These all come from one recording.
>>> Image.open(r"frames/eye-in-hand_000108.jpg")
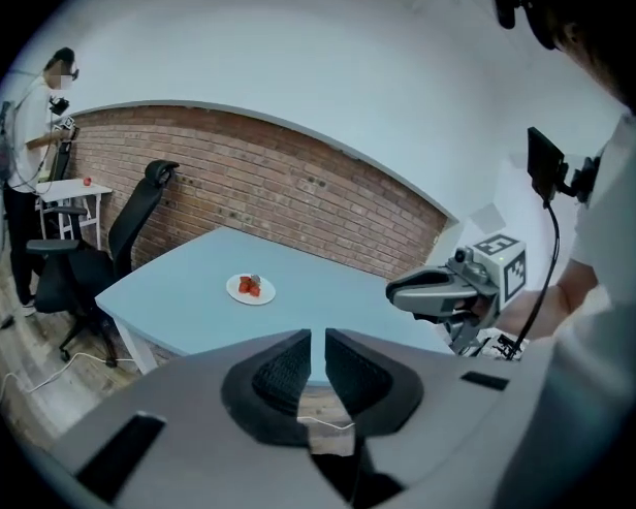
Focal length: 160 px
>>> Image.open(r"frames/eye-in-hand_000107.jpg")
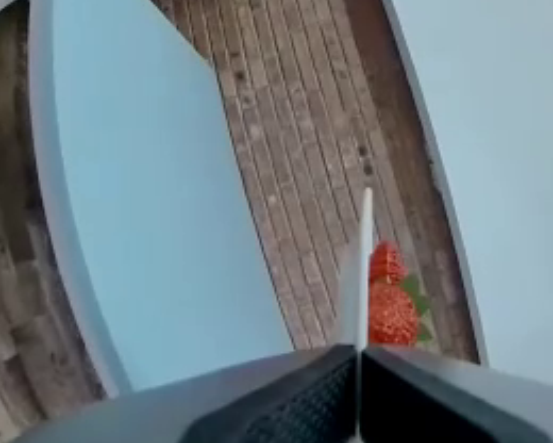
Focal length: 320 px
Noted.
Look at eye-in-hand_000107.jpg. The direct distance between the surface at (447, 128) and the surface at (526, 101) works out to 0.330 metres.
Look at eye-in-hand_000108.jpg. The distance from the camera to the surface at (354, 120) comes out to 0.657 metres.
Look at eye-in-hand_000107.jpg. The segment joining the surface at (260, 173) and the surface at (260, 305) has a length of 0.445 metres.
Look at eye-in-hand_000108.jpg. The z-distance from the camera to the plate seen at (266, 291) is 0.476 metres.
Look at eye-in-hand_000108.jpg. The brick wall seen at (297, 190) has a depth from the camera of 0.878 metres.
